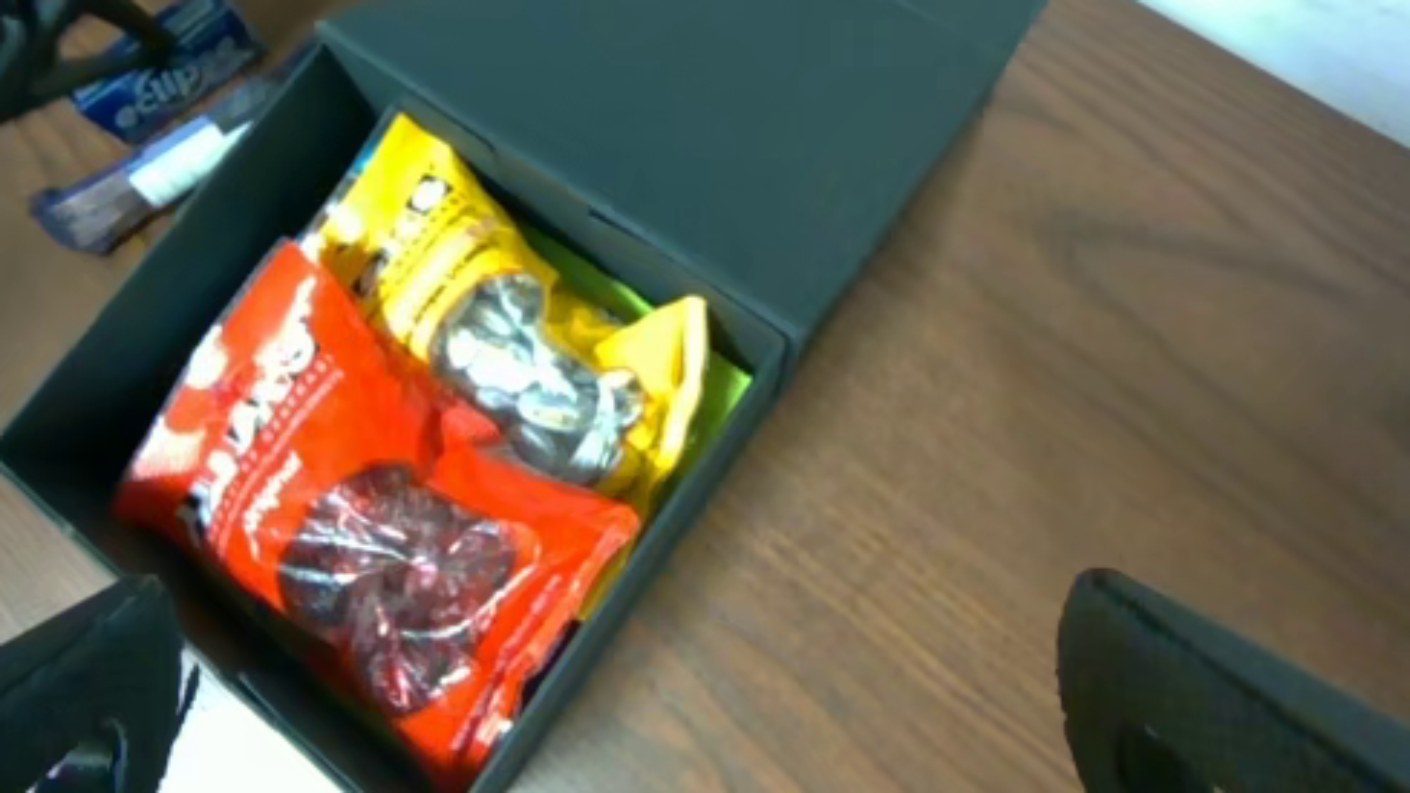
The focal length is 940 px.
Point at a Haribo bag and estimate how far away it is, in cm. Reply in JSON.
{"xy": [315, 471], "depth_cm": 29.3}
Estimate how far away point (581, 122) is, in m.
0.318
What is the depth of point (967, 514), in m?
0.339
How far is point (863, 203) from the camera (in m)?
0.315
